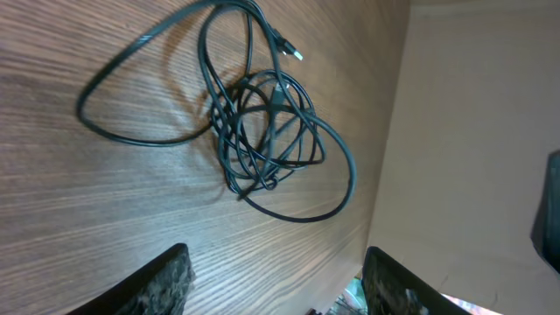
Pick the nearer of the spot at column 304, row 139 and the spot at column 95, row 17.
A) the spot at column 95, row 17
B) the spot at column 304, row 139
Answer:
A
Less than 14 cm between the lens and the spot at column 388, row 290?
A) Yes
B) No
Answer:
A
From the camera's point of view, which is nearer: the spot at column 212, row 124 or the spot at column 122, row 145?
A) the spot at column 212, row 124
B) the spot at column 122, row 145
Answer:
B
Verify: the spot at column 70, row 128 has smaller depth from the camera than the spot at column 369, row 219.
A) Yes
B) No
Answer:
A
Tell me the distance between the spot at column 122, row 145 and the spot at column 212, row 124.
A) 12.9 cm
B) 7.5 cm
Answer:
B
